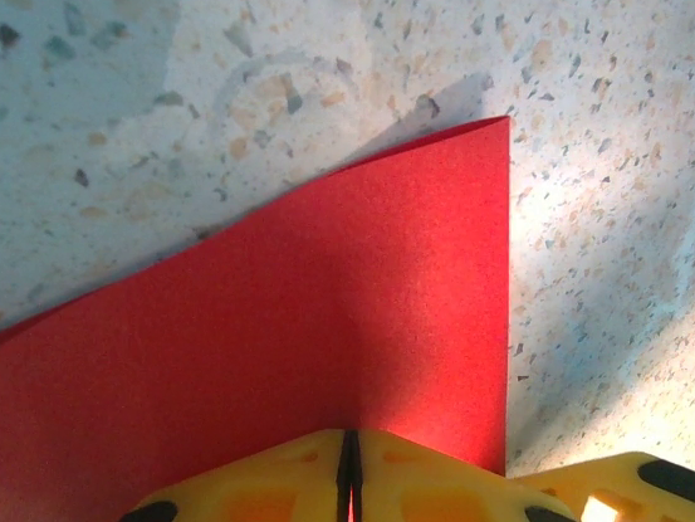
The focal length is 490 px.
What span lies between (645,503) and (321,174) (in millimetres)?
96

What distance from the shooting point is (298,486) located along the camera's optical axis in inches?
2.61

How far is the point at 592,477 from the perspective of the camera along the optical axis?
10.8 cm

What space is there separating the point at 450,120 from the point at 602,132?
39 millimetres

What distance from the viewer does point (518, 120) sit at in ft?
0.270

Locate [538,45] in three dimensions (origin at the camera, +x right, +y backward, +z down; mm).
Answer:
(30, -78, -34)

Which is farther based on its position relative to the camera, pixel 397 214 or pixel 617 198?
pixel 617 198

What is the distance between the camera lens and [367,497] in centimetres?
6.3

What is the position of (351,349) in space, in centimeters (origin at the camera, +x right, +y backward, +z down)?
(0.1, -8.0, 1.4)

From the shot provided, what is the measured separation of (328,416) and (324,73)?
2.16 inches

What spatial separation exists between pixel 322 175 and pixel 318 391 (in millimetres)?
36

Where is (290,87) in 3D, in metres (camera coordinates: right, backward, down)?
(-0.007, -0.061, -0.021)

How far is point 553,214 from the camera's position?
97mm

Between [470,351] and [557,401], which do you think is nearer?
[470,351]

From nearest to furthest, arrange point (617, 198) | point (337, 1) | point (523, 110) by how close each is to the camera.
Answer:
point (337, 1) < point (523, 110) < point (617, 198)

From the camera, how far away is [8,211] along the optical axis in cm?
5.0

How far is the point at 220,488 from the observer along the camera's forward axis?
0.065 meters

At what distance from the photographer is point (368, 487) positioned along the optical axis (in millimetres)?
65

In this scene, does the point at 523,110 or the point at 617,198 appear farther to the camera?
the point at 617,198

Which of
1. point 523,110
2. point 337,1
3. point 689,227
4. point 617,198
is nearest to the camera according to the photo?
point 337,1

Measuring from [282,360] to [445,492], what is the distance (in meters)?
0.030

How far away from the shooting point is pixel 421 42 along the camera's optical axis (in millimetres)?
67
